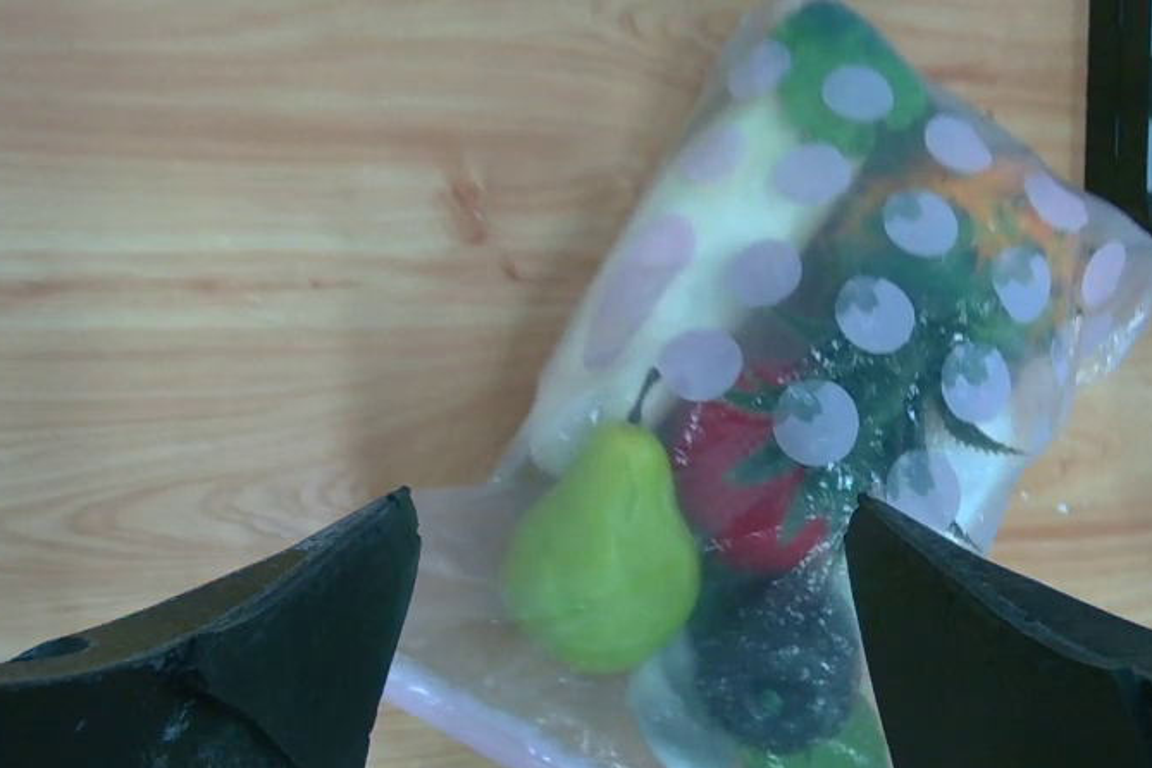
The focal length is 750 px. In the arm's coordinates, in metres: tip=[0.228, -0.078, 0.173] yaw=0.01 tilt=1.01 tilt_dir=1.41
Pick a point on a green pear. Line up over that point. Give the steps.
Green pear: at (601, 569)
Where the gripper would land: (548, 500)
Offset right in the image ≈ 0.015 m
Offset up in the image ≈ -0.022 m
Image right, in the arm's axes = (cos(yaw), sin(yaw)) = (cos(0.01), sin(0.01)) = (1.000, 0.010)
Image up, in the arm's axes = (-sin(yaw), cos(yaw)) = (-0.010, 1.000)
Move = offset right × image right + offset up × image up = 0.015 × (1.000, 0.010) + (-0.022) × (-0.010, 1.000) = (0.015, -0.022) m
New position = tip + move = (0.228, -0.078) + (0.015, -0.022) = (0.243, -0.100) m
Length of the move = √(0.015² + (-0.022)²) = 0.027 m
Already lined up (within 0.02 m)? 0.027 ≥ 0.02, so no
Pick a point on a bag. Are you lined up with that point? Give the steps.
Bag: at (865, 297)
Where the gripper would land: (548, 500)
Offset right in the image ≈ 0.093 m
Offset up in the image ≈ 0.066 m
Image right, in the arm's axes = (cos(yaw), sin(yaw)) = (cos(0.01), sin(0.01)) = (1.000, 0.010)
Image up, in the arm's axes = (-sin(yaw), cos(yaw)) = (-0.010, 1.000)
Move = offset right × image right + offset up × image up = 0.093 × (1.000, 0.010) + 0.066 × (-0.010, 1.000) = (0.092, 0.067) m
New position = tip + move = (0.228, -0.078) + (0.092, 0.067) = (0.320, -0.011) m
Length of the move = √(0.092² + 0.067²) = 0.114 m
Lined up (within 0.02 m)? 0.114 ≥ 0.02, so no
